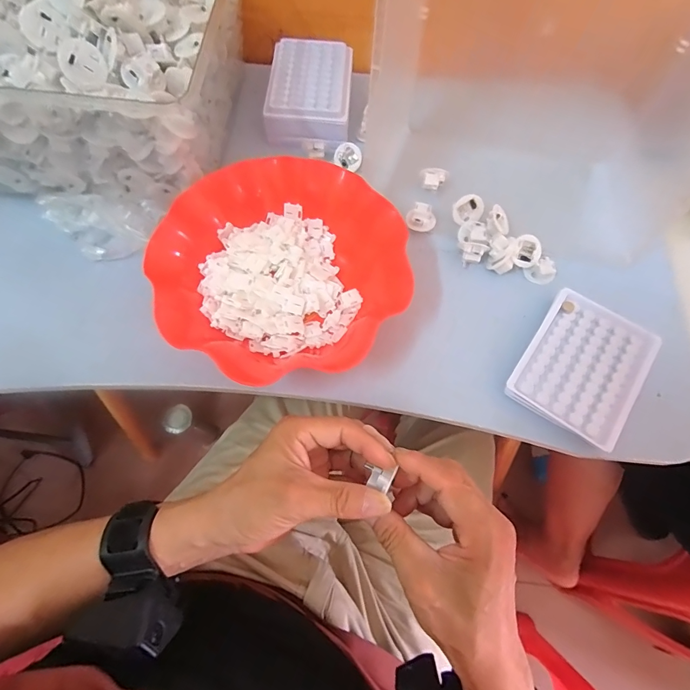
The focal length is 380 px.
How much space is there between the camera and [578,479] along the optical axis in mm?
748

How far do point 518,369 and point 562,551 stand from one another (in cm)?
65.5

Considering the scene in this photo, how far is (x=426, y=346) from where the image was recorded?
0.382 metres

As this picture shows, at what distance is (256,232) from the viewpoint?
397 millimetres

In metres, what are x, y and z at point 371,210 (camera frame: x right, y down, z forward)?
(0.026, -0.129, 0.369)

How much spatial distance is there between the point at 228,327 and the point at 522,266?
0.306 meters

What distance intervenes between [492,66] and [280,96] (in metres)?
0.237

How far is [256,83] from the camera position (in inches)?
20.41

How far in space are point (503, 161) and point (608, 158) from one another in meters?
0.108

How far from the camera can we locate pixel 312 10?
496 millimetres

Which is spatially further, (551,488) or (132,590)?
(551,488)

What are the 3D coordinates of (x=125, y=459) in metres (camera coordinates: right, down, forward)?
(-0.572, 0.299, 1.004)

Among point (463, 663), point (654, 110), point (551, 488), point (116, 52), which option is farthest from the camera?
point (551, 488)

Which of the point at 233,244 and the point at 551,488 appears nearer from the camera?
the point at 233,244

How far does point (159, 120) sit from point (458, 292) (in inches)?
12.43

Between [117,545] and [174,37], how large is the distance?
422 mm

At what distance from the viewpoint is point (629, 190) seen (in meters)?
0.415

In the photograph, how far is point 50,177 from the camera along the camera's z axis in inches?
15.45

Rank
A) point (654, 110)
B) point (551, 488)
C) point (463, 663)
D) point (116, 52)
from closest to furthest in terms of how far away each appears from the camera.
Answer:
1. point (463, 663)
2. point (116, 52)
3. point (654, 110)
4. point (551, 488)

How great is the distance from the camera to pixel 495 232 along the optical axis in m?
0.407

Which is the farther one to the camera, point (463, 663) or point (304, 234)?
point (304, 234)

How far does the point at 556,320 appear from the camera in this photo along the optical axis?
14.63 inches

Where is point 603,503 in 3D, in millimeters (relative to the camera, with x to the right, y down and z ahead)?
(495, 304, 738)
